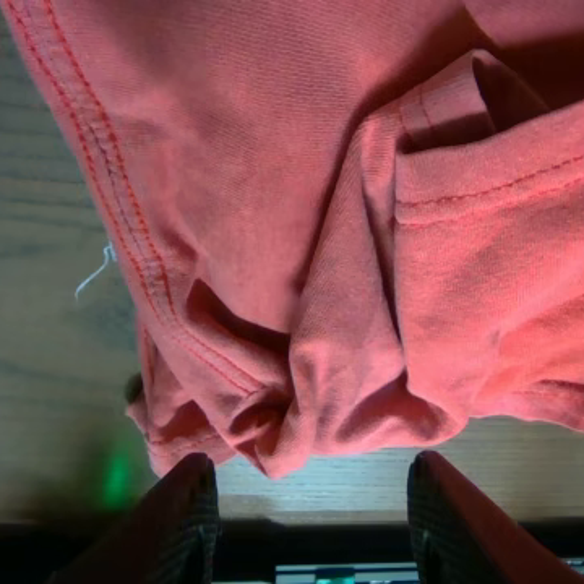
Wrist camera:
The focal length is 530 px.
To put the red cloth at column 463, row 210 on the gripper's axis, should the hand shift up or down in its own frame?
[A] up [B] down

[A] up

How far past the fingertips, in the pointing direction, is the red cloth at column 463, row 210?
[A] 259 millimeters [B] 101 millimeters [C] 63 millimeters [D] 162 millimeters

[C] 63 millimeters

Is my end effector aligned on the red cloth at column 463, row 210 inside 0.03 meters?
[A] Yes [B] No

[B] No

